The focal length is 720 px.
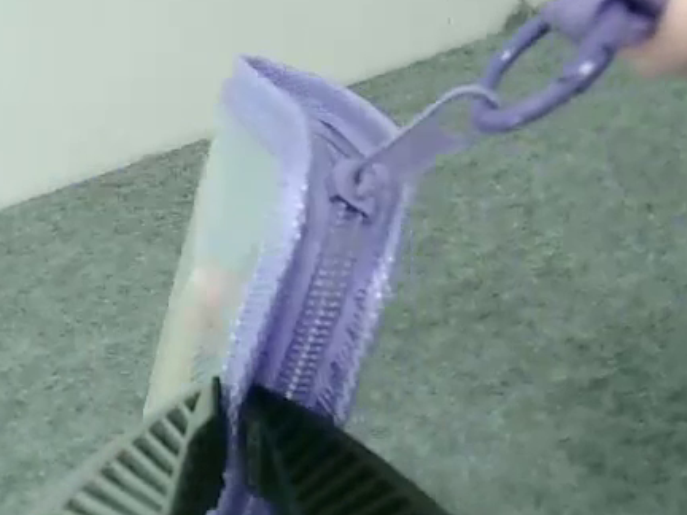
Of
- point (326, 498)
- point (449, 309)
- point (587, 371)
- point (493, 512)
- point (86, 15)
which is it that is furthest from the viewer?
point (86, 15)

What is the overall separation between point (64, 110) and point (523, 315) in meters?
0.32

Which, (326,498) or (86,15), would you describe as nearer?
(326,498)

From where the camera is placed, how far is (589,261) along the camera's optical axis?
0.44m

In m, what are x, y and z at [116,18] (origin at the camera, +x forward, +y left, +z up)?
(0.466, 0.148, 0.157)

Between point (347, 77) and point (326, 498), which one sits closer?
point (326, 498)

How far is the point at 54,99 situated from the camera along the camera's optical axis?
0.47m

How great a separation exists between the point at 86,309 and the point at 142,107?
6.80 inches

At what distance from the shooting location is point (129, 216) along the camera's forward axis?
18.61 inches

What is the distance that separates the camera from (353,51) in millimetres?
606

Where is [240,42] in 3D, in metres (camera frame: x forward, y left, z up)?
(0.534, 0.076, 0.160)

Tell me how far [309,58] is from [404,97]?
8.5 centimetres

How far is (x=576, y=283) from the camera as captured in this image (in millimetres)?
429

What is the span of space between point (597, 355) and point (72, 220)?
1.089ft

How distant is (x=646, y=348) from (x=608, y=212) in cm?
12.0

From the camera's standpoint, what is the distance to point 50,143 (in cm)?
47.9

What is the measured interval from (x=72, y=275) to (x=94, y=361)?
0.248 feet

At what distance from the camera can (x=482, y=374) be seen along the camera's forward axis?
37.5 centimetres

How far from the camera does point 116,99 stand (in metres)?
0.49

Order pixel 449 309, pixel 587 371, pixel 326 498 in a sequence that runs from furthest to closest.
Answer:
pixel 449 309 > pixel 587 371 > pixel 326 498

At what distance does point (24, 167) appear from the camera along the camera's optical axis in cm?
47.5

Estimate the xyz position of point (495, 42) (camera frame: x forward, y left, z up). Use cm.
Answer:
(68.2, -13.8, 19.7)

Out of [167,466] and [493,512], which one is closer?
[167,466]
